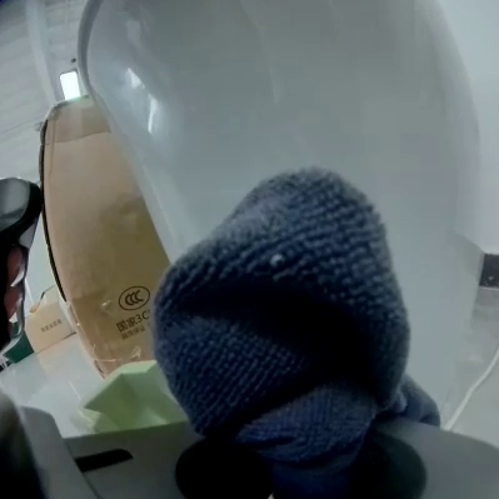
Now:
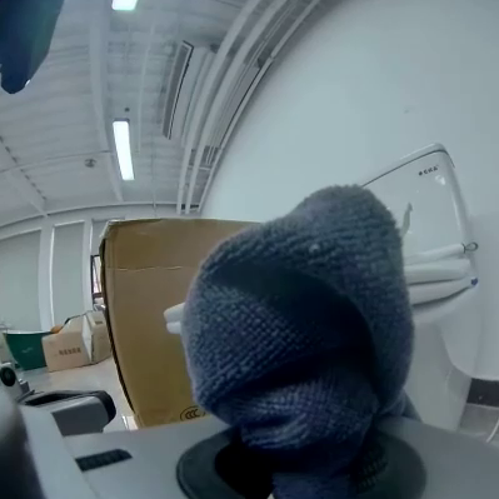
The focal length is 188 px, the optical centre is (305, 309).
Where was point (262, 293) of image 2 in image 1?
moved
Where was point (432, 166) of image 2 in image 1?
out of view
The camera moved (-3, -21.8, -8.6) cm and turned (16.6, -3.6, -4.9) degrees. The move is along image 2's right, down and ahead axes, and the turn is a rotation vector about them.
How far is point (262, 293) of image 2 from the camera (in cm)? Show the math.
Same point in image 1: it moved, so can't triangulate
Depth ~ 6.5 cm
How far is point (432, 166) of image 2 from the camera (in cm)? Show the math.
Same point in image 1: out of view, so can't triangulate
Depth ~ 30.9 cm
